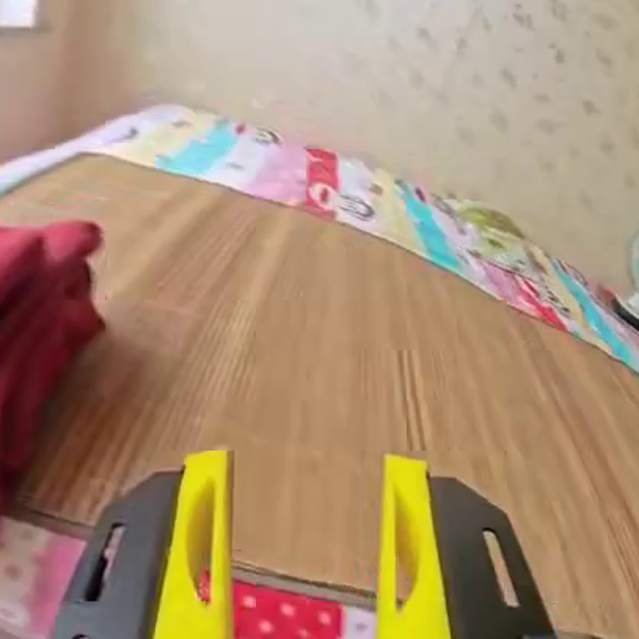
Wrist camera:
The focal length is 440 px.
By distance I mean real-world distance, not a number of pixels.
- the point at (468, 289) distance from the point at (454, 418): 0.57 metres
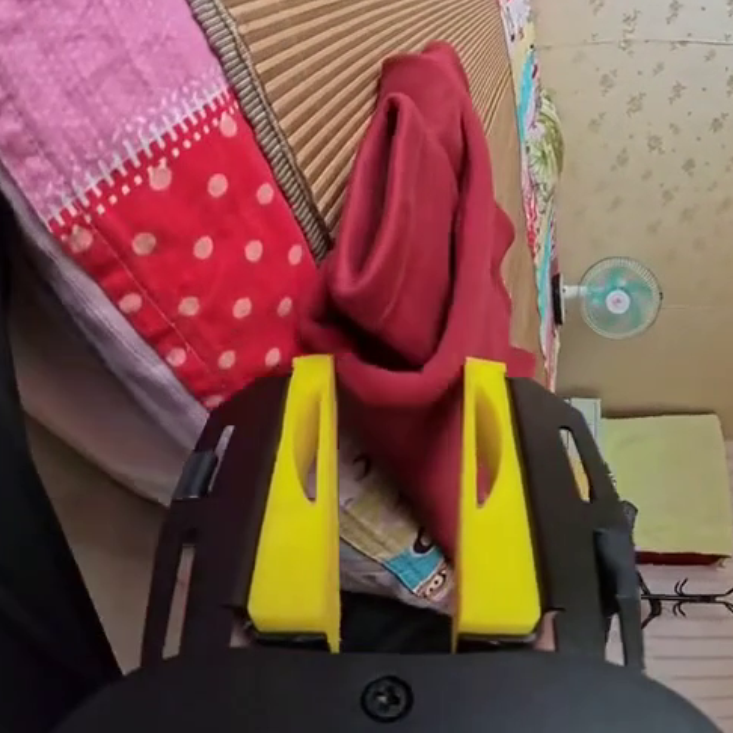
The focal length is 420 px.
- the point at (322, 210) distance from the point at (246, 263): 0.06 metres
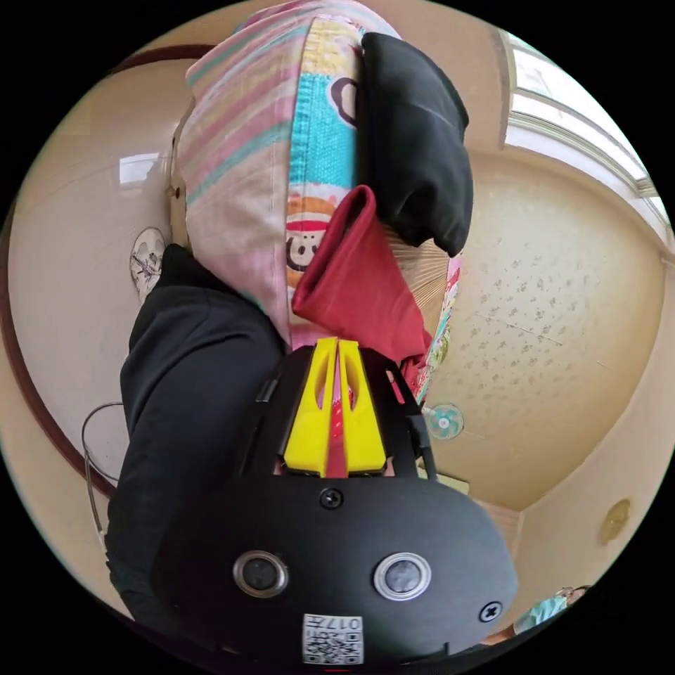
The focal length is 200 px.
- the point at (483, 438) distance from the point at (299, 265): 2.99 metres
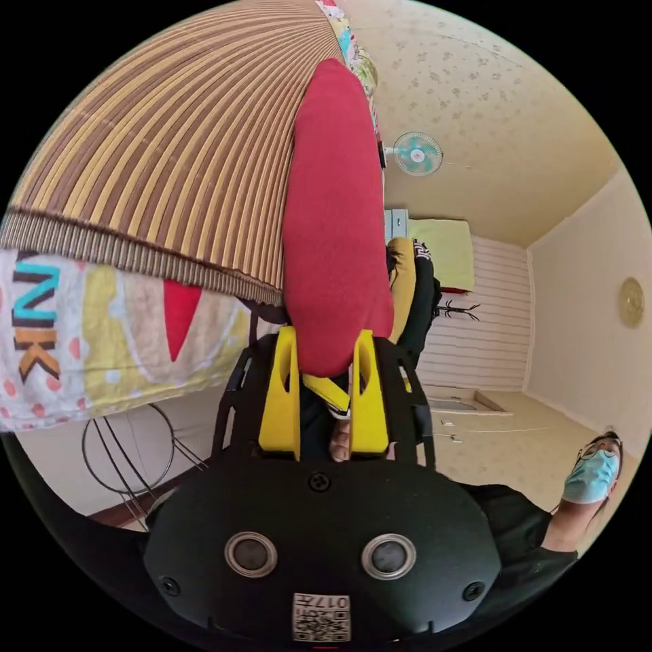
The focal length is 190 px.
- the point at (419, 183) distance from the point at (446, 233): 0.87 metres
